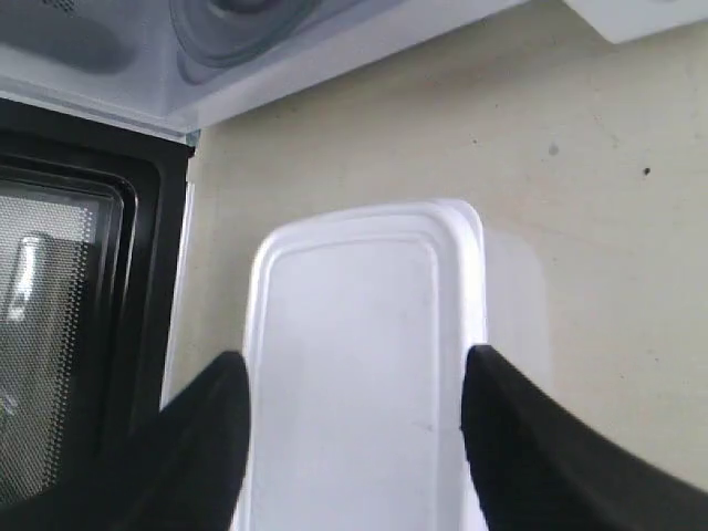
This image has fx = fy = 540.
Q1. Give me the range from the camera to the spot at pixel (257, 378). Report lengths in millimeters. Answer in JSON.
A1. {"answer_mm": 257}

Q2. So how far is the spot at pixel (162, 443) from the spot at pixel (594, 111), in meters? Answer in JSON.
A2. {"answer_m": 0.203}

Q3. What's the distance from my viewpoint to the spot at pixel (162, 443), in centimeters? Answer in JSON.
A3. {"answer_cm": 7.9}

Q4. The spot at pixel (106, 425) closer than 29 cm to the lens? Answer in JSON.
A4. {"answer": false}

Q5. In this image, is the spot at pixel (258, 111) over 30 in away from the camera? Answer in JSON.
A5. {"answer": false}

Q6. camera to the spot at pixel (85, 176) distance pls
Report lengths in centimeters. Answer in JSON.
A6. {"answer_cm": 40.5}

